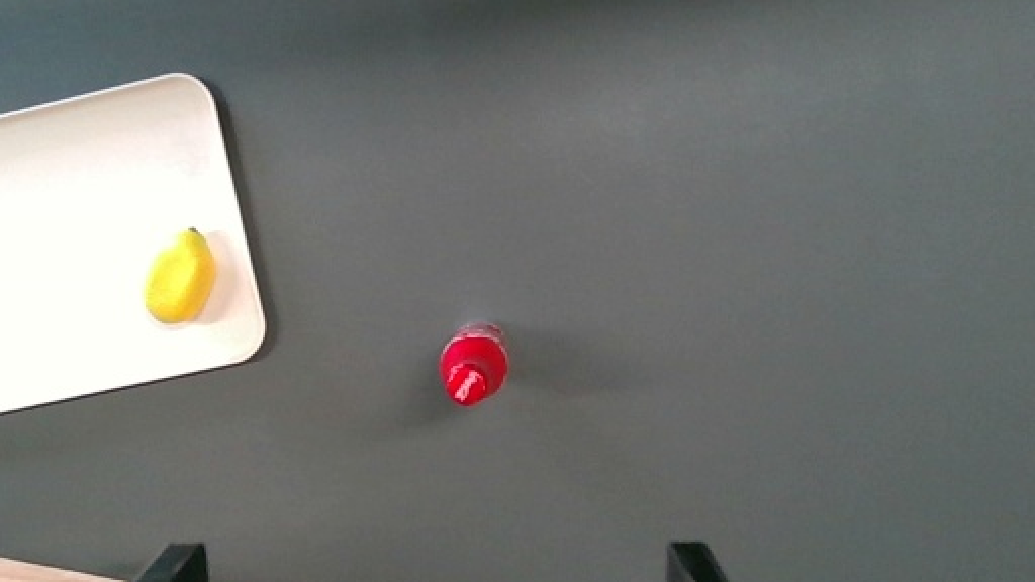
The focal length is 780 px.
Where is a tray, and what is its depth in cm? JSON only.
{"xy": [5, 237], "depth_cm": 70.8}
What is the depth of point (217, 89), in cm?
69.6
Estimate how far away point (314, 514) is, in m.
0.72
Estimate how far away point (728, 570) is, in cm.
70.9
